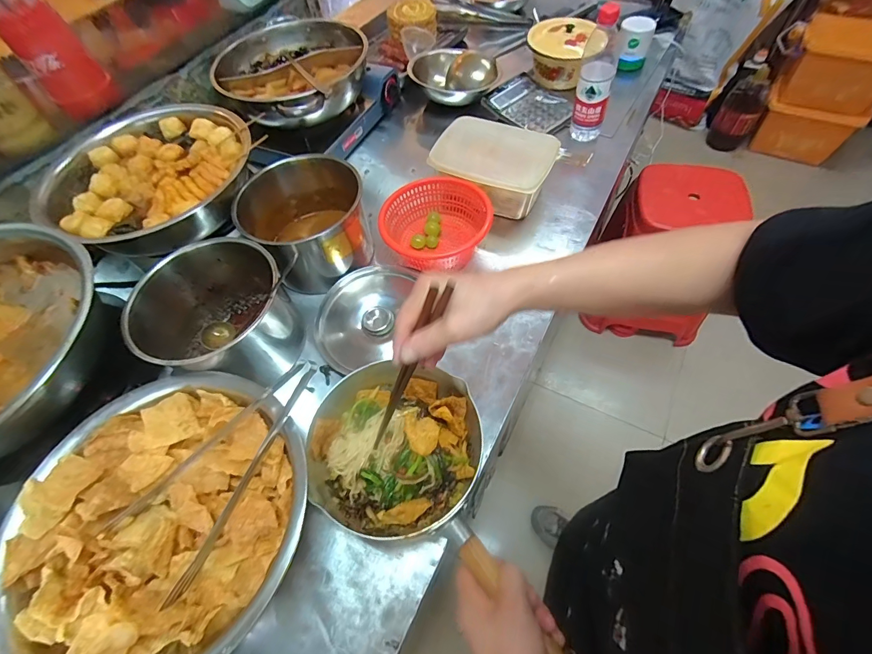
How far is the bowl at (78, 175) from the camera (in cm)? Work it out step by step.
Endpoints: (31, 220), (250, 131)
Actual span ≈ 38.5 cm
Span in pixels = √((250 − 31)² + (220 − 131)²) = 236 px
Focal length ≈ 390 px
Depth = focal length × actual span ÷ span in pixels = 390 × 38.5 ÷ 236 = 63.6 cm
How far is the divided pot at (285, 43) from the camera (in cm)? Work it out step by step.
Endpoints: (210, 73), (364, 73)
Actual span ≈ 30.3 cm
Span in pixels = 364 − 210 = 154 px
Depth = focal length × actual span ÷ span in pixels = 390 × 30.3 ÷ 154 = 76.7 cm
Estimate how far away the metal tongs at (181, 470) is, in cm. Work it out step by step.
Endpoints: (102, 531), (304, 363)
Actual span ≈ 30.5 cm
Span in pixels = √((304 − 102)² + (531 − 363)²) = 263 px
Depth = focal length × actual span ÷ span in pixels = 390 × 30.5 ÷ 263 = 45.2 cm
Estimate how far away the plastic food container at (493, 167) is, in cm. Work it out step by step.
Endpoints: (438, 138), (540, 191)
Actual span ≈ 20.9 cm
Span in pixels = √((540 − 438)² + (191 − 138)²) = 115 px
Depth = focal length × actual span ÷ span in pixels = 390 × 20.9 ÷ 115 = 70.9 cm
